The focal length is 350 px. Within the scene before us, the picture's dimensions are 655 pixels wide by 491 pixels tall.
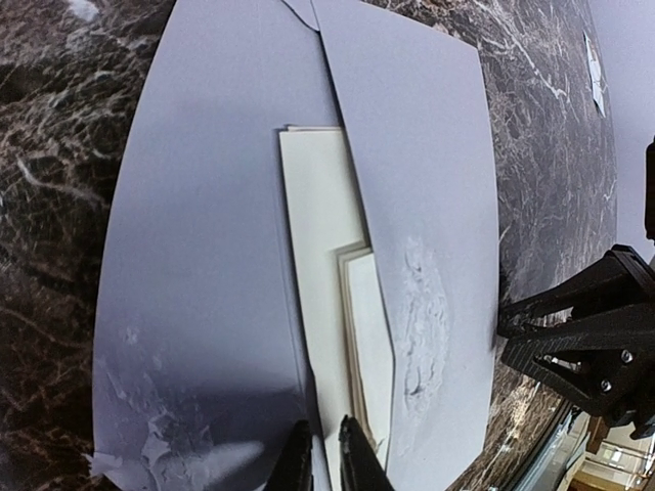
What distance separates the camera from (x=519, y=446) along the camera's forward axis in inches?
9.42

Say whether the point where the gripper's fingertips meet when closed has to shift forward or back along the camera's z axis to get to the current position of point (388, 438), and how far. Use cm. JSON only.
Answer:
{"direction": "forward", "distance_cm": 2.0}

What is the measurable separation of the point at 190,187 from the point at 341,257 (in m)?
0.043

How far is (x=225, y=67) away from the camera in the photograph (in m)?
0.071

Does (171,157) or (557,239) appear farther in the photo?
(557,239)

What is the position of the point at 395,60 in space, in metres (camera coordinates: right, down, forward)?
(0.025, -0.060, 0.101)

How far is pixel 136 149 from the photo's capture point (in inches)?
2.46

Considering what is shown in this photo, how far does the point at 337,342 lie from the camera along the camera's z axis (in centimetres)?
9.4

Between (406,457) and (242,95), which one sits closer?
(242,95)

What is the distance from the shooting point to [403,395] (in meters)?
0.114

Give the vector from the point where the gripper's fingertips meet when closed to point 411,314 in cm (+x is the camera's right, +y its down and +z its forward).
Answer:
(2.8, -3.2, 2.0)

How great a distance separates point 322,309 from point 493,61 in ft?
0.496

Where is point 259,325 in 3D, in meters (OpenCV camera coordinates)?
(-0.014, 0.019, 0.081)

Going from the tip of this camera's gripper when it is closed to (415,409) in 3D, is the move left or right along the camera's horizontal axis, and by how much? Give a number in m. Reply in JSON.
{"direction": "right", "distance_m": 0.034}

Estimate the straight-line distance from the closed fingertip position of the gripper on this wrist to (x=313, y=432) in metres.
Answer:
0.004

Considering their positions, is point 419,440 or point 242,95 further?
point 419,440

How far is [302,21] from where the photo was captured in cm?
8.1

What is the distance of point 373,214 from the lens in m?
0.098

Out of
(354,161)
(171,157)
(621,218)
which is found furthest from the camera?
(621,218)

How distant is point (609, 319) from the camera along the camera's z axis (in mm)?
118

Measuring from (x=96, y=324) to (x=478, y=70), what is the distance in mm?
169

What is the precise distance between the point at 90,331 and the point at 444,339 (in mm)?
118

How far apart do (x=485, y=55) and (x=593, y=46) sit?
1.496 ft

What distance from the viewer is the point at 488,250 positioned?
0.475 ft

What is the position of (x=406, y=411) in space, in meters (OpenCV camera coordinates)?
(0.032, 0.061, 0.117)

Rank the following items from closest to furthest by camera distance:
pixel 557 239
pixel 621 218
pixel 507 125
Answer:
pixel 507 125
pixel 557 239
pixel 621 218

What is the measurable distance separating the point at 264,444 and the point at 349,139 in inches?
3.37
